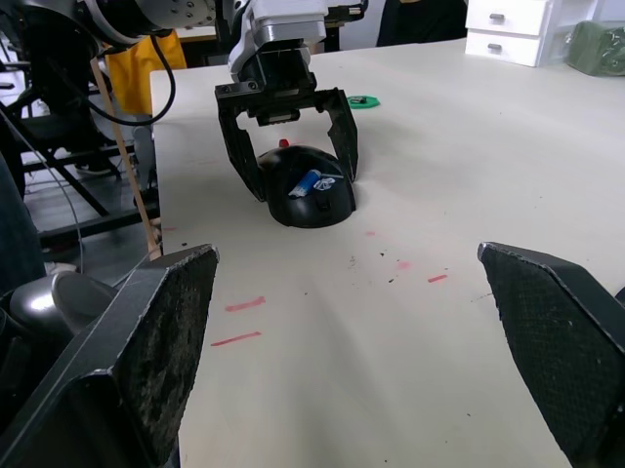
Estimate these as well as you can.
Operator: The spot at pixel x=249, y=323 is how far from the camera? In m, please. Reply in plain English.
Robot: The distance between the lens and the spot at pixel x=249, y=323 is 0.182m.
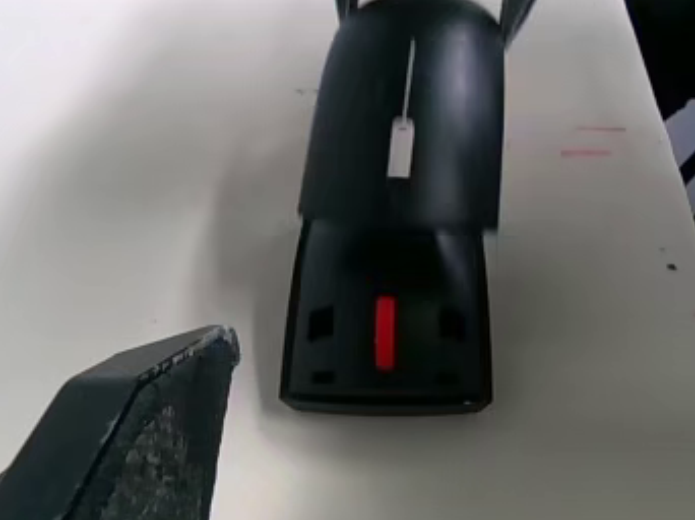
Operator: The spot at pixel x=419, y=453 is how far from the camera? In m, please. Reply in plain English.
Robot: The distance between the lens and the spot at pixel x=419, y=453 is 0.210m.
